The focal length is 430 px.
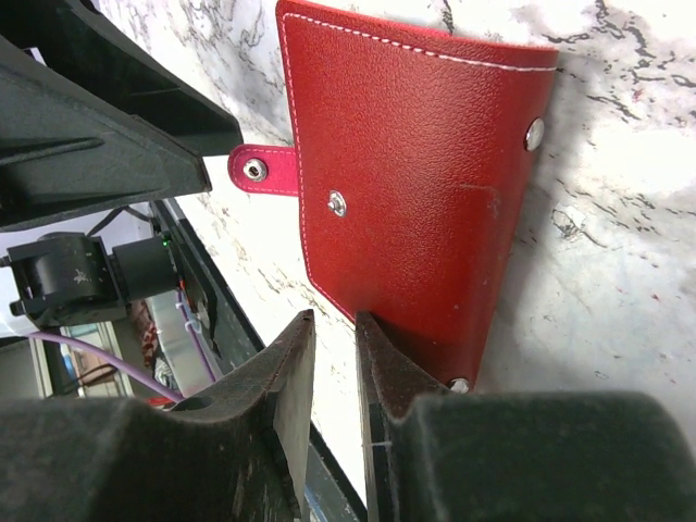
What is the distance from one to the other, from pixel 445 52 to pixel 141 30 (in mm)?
373

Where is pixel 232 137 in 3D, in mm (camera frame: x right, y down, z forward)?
(-53, -56, 188)

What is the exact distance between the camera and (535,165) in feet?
0.326

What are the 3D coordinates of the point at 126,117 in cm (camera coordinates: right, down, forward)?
(-7.6, -4.9, 14.2)

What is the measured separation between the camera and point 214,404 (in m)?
0.072

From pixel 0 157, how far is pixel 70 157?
2.1cm

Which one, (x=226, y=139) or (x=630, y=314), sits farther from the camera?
(x=226, y=139)

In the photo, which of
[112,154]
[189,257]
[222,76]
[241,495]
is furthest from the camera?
[189,257]

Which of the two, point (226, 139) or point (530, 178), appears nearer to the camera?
point (530, 178)

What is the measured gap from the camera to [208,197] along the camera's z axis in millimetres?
331

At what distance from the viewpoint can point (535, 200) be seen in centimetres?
10.2

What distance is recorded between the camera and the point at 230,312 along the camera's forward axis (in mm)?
380

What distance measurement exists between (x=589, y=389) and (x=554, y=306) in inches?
0.87

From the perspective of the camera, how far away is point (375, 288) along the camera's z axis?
0.439ft

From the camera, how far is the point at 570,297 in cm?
10.1

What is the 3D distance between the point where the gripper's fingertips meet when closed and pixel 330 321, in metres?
0.065

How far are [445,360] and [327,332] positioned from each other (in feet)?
0.347

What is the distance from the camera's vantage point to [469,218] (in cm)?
9.6

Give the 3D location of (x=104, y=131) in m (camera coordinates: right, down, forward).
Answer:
(-0.081, -0.044, 0.139)

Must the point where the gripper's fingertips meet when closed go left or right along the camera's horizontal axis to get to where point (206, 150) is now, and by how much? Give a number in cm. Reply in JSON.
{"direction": "left", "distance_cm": 5.9}

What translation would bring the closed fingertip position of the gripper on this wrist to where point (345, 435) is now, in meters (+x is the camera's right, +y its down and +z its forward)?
(0.002, 0.077, 0.090)

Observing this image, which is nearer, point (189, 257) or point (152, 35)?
point (152, 35)

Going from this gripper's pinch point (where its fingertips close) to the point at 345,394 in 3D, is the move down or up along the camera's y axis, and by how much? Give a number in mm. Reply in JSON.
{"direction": "down", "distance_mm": 49}

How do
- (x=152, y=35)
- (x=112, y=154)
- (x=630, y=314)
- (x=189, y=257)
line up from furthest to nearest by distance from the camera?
(x=189, y=257)
(x=152, y=35)
(x=112, y=154)
(x=630, y=314)

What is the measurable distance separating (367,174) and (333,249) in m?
0.037

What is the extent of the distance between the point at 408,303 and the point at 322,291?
48mm

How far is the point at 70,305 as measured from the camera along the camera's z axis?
0.389 metres
